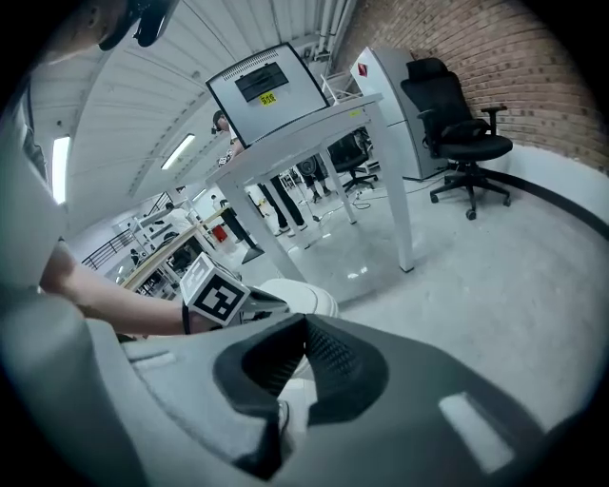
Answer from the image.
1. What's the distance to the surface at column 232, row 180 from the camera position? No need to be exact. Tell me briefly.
It's about 37 cm away.
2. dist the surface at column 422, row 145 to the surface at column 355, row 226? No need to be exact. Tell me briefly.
They're about 116 cm apart.
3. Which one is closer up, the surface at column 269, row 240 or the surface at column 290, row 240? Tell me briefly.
Going with the surface at column 269, row 240.
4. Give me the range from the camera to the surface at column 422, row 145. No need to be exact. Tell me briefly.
It's about 106 cm away.
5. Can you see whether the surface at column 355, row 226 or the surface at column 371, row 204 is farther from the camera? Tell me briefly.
It's the surface at column 371, row 204.
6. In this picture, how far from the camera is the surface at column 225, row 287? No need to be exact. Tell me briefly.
The depth is 17 cm.
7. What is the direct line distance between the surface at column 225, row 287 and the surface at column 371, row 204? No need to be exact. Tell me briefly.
Just about 157 cm.
